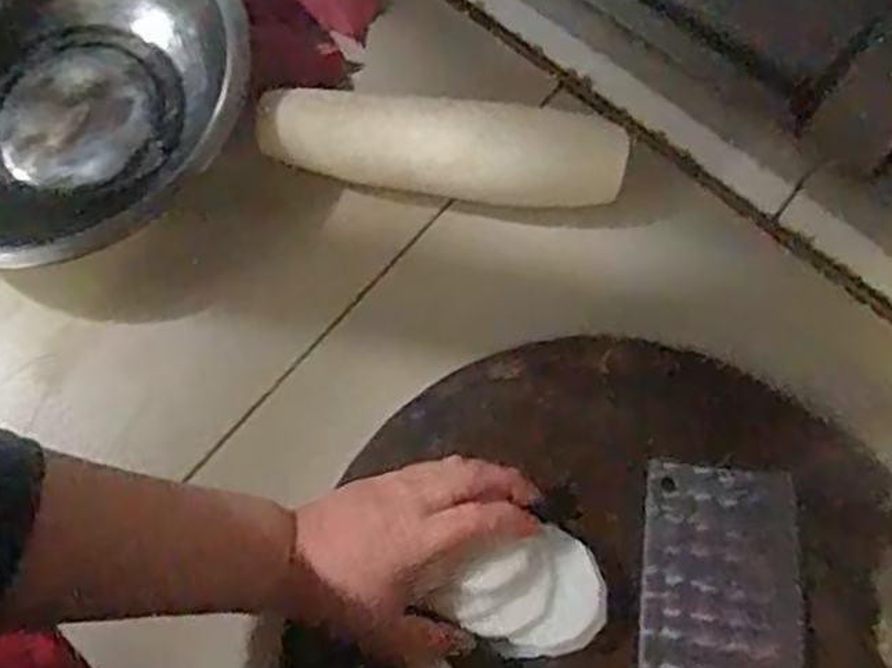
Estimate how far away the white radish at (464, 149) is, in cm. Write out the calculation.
Edges: (255, 127), (626, 170)
True size ~ 25.8 cm
Size in pixels = sqrt((626 - 255)**2 + (170 - 127)**2) = 373 px
Focal length ~ 900 px
Depth = focal length * true size / size in pixels = 900 * 25.8 / 373 = 62.3 cm
